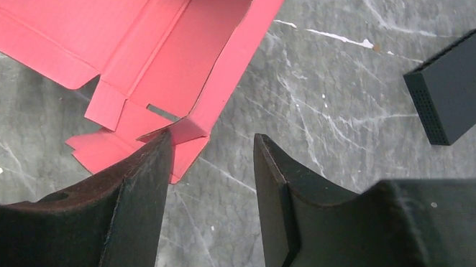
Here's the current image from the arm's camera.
The approach depth from the fingertips to the black box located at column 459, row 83 is about 19.0 centimeters.
The left/right gap between the gripper fingers and the black box measures 30.1 centimeters to the right.
